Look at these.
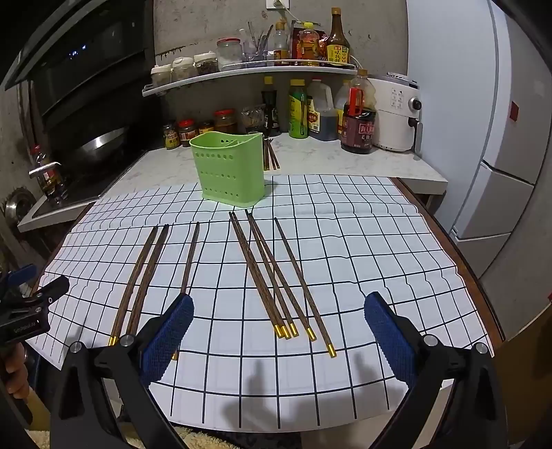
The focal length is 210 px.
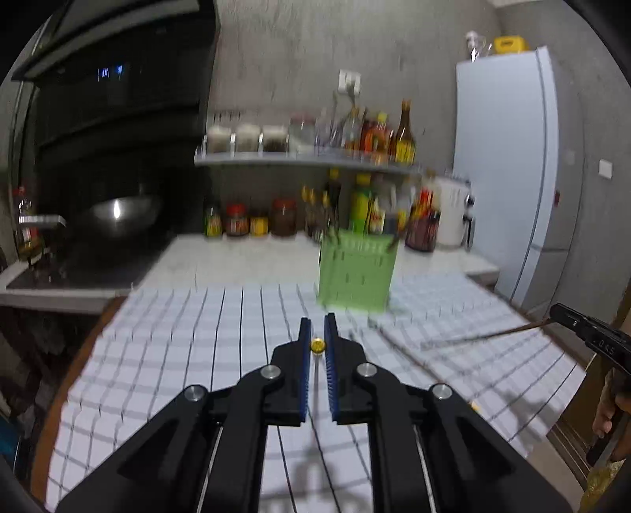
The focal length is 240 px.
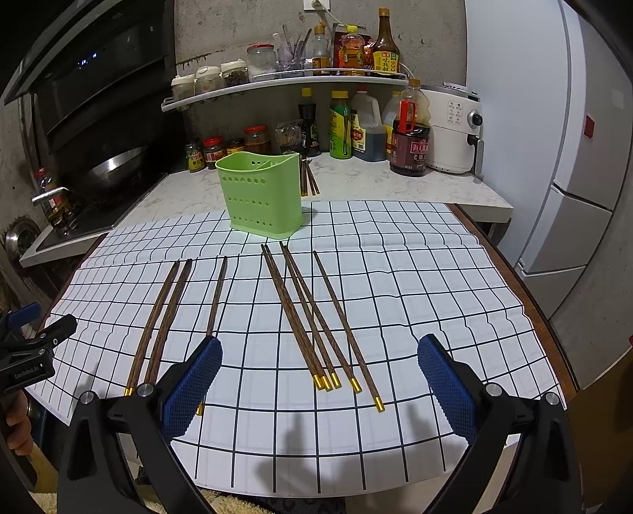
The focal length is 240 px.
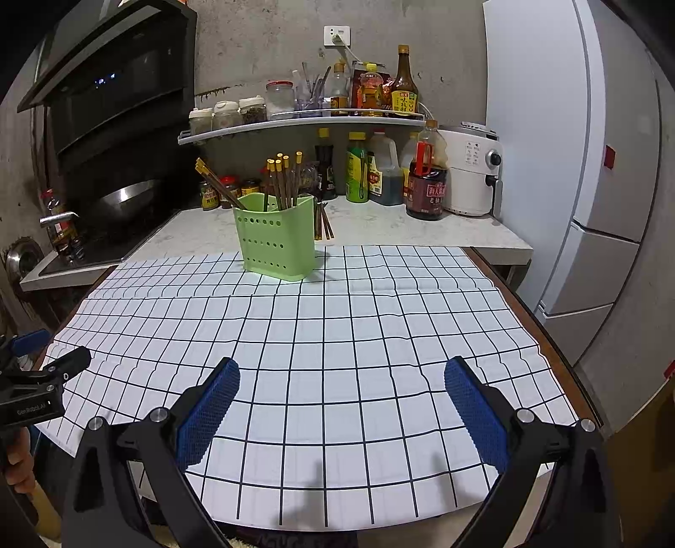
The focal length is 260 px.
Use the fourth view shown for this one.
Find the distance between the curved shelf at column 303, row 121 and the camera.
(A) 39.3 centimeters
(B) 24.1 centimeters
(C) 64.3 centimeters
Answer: C
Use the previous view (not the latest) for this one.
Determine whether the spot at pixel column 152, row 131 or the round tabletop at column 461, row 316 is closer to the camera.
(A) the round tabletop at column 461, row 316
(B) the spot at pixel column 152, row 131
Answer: A
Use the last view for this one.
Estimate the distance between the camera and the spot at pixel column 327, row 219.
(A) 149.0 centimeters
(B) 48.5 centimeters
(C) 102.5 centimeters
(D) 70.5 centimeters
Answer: D
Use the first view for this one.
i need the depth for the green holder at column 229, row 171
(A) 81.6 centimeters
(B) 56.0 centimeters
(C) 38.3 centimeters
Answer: C
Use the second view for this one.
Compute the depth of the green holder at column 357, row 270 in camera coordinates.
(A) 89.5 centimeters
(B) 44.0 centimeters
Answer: B
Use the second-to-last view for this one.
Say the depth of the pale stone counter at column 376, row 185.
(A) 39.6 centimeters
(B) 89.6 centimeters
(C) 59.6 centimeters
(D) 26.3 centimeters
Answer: C
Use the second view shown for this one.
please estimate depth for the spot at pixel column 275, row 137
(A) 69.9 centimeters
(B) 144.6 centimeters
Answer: A
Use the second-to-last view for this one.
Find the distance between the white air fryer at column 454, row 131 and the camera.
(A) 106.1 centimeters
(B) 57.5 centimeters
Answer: B
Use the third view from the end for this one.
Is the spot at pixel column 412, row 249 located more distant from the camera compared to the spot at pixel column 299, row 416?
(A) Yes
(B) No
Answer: A
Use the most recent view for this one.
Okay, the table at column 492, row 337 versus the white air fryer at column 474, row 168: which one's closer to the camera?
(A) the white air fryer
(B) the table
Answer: B
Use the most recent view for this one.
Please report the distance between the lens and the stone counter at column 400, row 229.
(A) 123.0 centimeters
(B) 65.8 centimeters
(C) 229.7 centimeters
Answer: B
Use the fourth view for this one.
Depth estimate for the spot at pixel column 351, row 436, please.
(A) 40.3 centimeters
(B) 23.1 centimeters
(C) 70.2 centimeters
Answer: B
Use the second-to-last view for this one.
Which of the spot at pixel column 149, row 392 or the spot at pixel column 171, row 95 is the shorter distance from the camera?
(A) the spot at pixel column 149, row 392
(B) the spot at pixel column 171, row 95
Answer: A
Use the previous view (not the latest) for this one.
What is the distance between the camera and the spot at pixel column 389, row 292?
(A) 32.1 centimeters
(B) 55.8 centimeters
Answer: A
